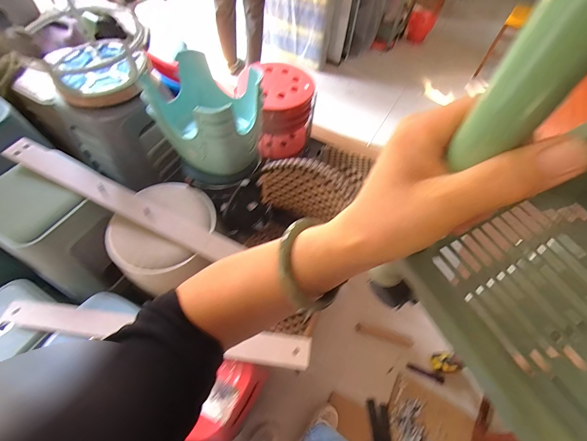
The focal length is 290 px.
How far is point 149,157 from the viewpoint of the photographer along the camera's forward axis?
1.07 m

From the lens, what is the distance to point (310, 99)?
3.906ft

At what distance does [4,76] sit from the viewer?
1.02 meters

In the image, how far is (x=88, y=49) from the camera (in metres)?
0.97

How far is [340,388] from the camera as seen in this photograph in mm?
1248

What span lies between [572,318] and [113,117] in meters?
1.11

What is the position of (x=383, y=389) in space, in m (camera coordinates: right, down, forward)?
(0.386, 0.722, 1.248)

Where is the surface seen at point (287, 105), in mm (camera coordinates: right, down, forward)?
(-23, -442, 1127)

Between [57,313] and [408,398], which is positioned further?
[408,398]

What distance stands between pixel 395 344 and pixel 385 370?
11.8 cm

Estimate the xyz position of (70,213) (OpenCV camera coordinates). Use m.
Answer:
(-0.649, -0.021, 0.850)

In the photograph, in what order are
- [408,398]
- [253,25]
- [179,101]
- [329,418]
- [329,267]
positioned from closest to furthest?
[329,267], [179,101], [329,418], [408,398], [253,25]

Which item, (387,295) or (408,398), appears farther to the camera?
(408,398)

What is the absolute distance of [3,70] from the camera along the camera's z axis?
1008 mm

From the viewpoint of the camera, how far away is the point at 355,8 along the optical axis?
90.12 inches

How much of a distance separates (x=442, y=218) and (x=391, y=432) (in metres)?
1.38

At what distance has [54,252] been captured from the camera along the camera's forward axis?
96.4cm

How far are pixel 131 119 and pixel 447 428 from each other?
1.64 meters

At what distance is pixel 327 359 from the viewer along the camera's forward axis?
4.249ft

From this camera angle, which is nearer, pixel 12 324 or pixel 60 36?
pixel 12 324

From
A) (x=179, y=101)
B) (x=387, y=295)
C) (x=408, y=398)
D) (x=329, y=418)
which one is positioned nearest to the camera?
(x=387, y=295)

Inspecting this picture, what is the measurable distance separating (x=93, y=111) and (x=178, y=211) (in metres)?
0.38

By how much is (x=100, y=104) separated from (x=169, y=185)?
305 mm
